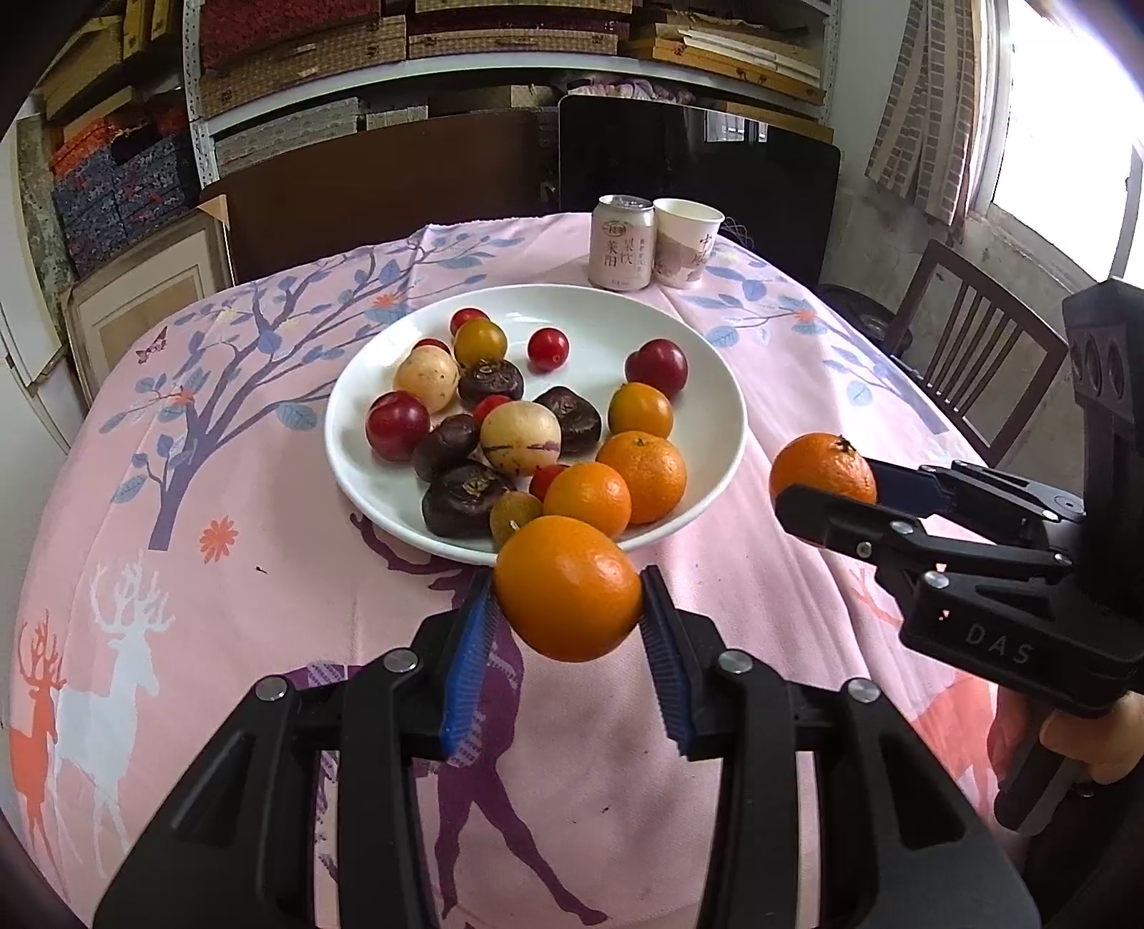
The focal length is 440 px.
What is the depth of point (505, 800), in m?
0.142
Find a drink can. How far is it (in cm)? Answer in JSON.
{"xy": [621, 249], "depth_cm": 37.6}
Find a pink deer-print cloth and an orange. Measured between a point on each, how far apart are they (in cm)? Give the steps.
Pink deer-print cloth: pixel (200, 559), depth: about 19.7 cm
Orange: pixel (570, 592), depth: about 10.2 cm
Gap in the image plane: about 22.7 cm
Depth gap = 19.7 - 10.2 = 9.5 cm
Distance = sqrt(gap in the image plane^2 + depth gap^2) = sqrt(22.7^2 + 9.5^2) = 24.6 cm
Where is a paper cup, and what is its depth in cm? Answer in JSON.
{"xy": [685, 224], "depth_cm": 36.2}
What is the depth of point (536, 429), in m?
0.213
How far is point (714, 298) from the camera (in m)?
0.406
